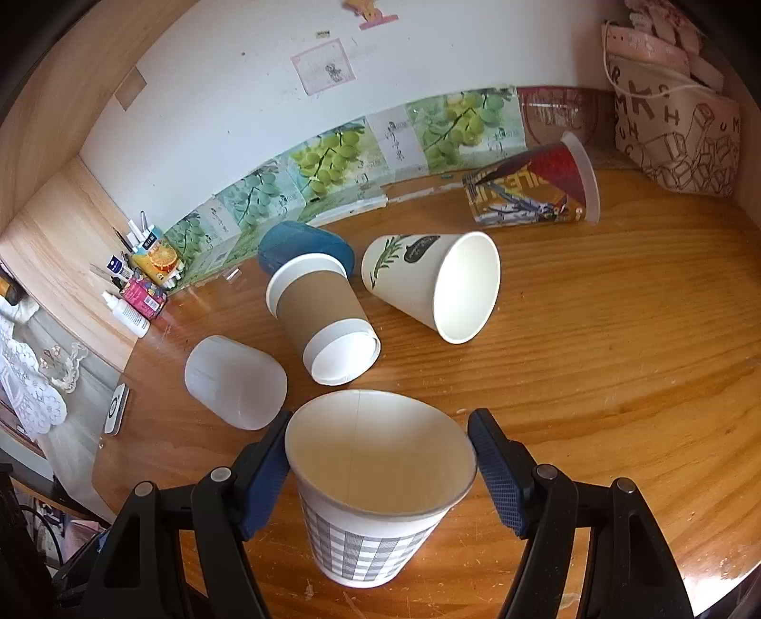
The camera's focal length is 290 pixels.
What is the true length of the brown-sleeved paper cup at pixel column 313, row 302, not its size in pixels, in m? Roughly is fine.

around 0.10 metres

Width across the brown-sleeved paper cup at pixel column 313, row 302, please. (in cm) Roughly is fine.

Just about 5 centimetres.

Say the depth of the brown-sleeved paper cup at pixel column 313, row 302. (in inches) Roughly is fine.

It's about 8 inches away.

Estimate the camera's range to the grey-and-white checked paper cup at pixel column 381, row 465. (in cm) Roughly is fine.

Maybe 9 centimetres.

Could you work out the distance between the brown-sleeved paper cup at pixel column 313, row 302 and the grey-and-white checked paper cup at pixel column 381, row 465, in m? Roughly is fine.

My estimate is 0.13 metres.

